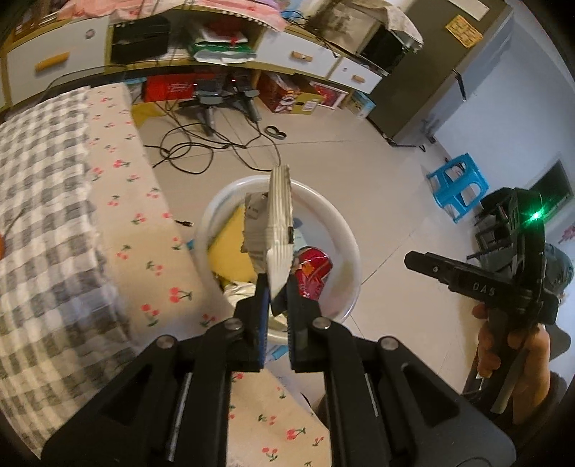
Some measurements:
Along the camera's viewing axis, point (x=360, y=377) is 46 millimeters out.
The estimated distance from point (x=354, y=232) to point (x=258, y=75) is 774 millimeters.
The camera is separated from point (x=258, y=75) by 806 millimeters.
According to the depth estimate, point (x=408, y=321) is 655 millimeters from the camera.
